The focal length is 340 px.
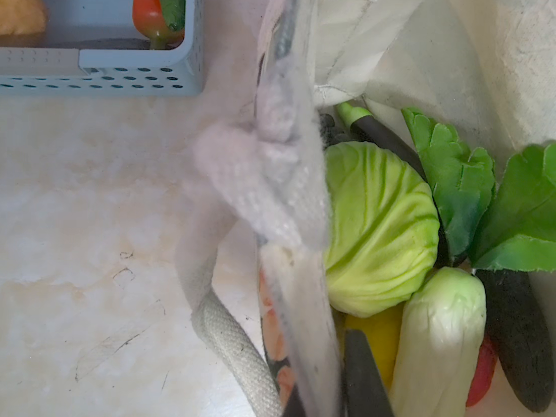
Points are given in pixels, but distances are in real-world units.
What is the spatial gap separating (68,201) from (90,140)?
0.153 feet

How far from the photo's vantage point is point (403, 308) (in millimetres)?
206

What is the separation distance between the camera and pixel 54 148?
0.976 ft

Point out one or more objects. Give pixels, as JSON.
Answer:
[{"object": "banana", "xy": [378, 340]}]

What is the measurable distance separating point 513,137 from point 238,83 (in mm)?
227

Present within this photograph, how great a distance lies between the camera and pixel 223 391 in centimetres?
28.6

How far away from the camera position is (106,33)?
301 mm

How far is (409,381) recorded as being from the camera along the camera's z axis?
0.657 ft

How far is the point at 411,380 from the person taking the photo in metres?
0.199

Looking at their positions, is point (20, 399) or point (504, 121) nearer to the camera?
point (504, 121)

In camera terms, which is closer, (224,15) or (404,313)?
(404,313)

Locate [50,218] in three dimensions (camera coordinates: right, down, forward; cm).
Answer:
(-16.9, 0.4, 29.3)

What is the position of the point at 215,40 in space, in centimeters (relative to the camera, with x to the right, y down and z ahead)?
(-5.6, -14.5, 30.8)

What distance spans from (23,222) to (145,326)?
11.6 cm

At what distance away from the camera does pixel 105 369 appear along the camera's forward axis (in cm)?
28.6

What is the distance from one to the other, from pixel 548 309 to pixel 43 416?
35.6cm

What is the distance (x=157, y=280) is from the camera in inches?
11.46
